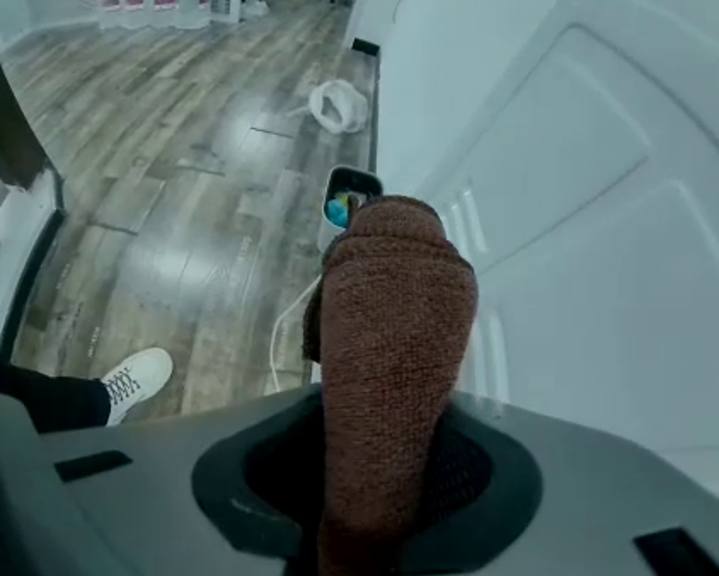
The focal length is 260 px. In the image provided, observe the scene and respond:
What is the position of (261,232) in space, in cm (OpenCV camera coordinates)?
(-32.2, -17.6, 80.0)

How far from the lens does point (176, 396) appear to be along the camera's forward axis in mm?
573

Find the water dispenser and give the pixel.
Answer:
(638, 244)

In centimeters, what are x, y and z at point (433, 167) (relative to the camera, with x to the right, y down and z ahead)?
(15.2, -24.4, 47.7)

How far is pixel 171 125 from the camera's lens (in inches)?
32.32

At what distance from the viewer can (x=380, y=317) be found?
0.08m

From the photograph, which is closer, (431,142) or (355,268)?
(355,268)

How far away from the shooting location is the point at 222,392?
61.5cm

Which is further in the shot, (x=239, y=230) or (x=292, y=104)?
(x=292, y=104)

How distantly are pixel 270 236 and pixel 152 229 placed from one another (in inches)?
15.25

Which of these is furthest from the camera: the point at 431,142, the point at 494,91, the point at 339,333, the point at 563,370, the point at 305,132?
the point at 305,132

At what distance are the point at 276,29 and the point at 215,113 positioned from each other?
4.131ft

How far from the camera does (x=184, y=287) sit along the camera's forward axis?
668mm

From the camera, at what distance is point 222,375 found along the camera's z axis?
630 millimetres

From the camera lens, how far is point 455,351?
8.1 cm

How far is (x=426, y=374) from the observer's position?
0.244ft

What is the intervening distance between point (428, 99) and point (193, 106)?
3.477 ft

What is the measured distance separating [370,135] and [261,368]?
1.13m
